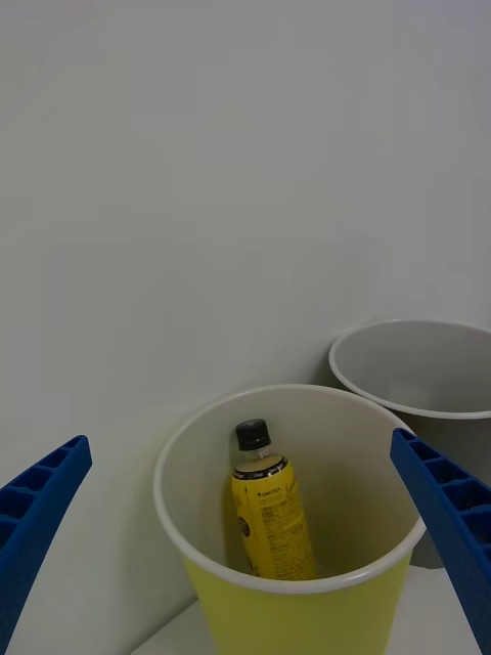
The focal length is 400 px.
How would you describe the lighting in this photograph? The lighting is rather dim and soft, leaving the plain wall looking grayish.
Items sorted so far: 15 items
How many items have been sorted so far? A total of 15 items have been sorted so far.
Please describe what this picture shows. The picture shows a yellow-labeled bottle with a black cap inside a yellow-green bin, with a gray bin behind it, a plain wall in the background, and blue gripper fingers at both sides.
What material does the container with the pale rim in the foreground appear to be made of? Smooth, rigid plastic
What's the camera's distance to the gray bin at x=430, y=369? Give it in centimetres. 51.4
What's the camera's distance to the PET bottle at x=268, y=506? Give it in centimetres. 35.6
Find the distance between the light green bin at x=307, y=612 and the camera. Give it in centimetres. 23.3
